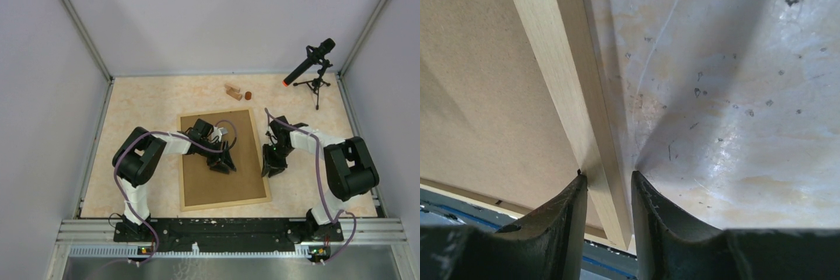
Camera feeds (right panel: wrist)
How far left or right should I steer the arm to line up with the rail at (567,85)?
left: 0.015 m
